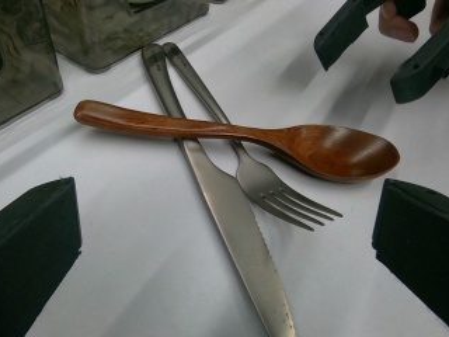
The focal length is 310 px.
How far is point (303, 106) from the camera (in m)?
0.22
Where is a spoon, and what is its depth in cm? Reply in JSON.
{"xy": [344, 155], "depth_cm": 17.3}
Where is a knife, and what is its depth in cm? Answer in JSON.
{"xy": [229, 207], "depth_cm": 15.3}
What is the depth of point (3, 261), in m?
0.06
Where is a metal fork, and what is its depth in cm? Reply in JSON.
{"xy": [270, 193], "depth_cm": 16.1}
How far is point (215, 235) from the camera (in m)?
0.15
